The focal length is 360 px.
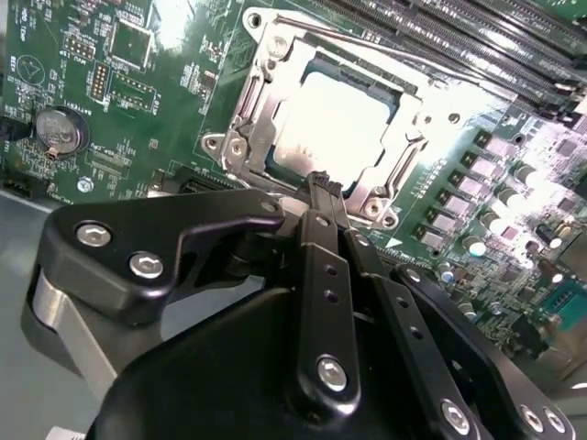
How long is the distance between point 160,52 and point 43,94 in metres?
0.06

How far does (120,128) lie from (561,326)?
24.9 centimetres

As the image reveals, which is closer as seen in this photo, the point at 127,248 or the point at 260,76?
the point at 127,248

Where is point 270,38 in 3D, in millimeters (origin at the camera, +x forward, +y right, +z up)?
(144, -9, 71)

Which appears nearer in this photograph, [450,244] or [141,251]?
[141,251]

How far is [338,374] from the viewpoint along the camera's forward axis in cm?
6.5

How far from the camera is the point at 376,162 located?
0.16 metres

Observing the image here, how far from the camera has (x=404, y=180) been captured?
0.17 meters

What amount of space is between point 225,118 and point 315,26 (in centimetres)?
5.5

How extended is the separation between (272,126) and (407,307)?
0.317ft

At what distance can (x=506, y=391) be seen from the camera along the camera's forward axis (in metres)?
0.08

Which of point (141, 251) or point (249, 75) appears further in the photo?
point (249, 75)

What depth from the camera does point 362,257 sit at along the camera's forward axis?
0.12m

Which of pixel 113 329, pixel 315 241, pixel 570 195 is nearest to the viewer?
pixel 113 329

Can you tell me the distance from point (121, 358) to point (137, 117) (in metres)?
0.13

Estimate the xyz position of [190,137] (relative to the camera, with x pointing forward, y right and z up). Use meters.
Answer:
(0.169, -0.047, 0.037)

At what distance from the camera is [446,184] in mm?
172

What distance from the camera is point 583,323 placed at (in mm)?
185

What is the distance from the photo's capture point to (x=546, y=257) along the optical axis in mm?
187

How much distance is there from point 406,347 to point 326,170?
9.9 cm

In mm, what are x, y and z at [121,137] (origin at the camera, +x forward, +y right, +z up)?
(171, -81, 38)

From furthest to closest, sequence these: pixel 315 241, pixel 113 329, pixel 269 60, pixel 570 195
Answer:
1. pixel 570 195
2. pixel 269 60
3. pixel 315 241
4. pixel 113 329

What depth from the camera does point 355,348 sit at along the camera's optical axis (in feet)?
0.24
